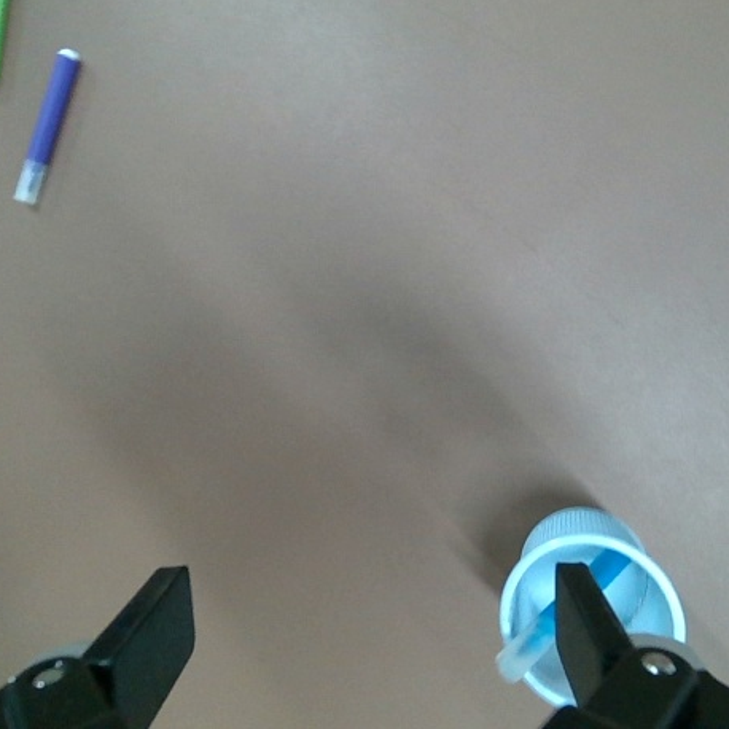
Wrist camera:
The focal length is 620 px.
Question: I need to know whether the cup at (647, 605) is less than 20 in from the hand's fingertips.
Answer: yes

